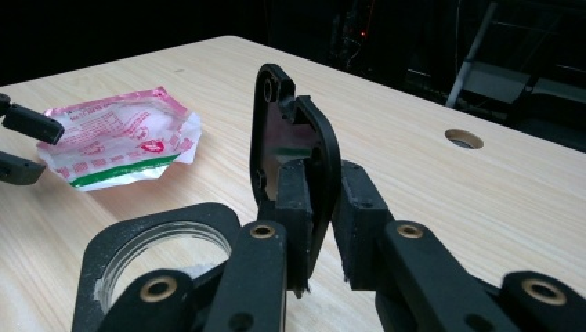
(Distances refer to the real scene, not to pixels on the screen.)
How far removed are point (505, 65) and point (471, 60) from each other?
209 mm

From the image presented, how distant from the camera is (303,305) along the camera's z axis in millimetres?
211

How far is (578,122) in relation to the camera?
884 millimetres

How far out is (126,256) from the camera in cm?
15.0

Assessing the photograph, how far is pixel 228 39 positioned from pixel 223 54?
0.10 metres

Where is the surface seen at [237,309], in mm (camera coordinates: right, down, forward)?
(-9, 24, 50)

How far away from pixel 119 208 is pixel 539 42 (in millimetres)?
1843

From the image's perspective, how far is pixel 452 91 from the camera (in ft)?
5.00

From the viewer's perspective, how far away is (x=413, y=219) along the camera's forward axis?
283mm

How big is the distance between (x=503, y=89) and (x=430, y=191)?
4.629 ft

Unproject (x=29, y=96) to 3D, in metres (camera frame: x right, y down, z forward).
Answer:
(-0.363, -0.096, 0.411)

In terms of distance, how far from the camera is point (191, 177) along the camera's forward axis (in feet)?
1.01

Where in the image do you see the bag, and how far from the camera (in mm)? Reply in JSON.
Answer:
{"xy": [125, 141], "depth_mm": 273}

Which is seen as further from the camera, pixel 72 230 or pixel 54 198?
pixel 54 198

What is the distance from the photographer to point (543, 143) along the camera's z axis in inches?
16.44

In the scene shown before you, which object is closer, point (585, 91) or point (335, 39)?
point (585, 91)

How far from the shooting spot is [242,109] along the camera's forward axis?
424 mm

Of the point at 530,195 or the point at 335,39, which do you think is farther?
the point at 335,39
